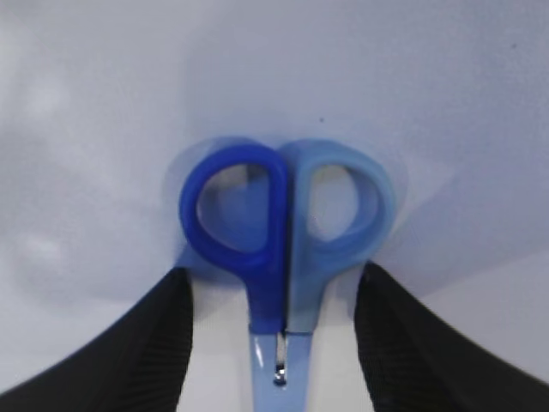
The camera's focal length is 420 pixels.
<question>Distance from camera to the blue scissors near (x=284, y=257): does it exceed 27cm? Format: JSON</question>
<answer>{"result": false}</answer>
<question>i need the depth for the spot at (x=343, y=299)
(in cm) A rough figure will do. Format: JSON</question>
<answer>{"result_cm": 12}</answer>
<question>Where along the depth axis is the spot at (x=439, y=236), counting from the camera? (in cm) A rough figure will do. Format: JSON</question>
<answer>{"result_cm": 11}</answer>
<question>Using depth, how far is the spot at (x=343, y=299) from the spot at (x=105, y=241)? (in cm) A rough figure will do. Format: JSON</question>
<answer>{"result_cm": 7}</answer>
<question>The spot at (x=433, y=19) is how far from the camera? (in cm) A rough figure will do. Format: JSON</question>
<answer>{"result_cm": 9}</answer>
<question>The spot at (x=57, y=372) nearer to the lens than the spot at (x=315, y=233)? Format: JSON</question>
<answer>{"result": true}</answer>
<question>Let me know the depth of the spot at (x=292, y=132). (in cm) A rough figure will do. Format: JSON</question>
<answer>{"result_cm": 10}</answer>
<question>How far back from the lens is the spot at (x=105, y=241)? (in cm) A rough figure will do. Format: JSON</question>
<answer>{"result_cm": 11}</answer>
